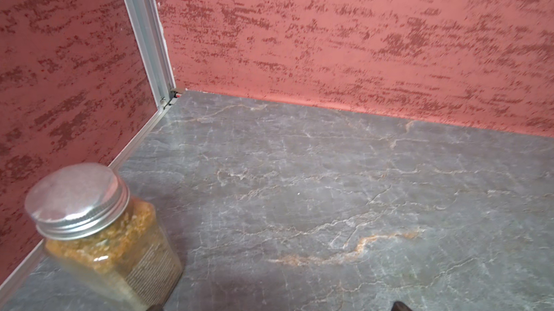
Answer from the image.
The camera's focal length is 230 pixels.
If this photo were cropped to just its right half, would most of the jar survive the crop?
no
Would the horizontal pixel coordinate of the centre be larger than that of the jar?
yes
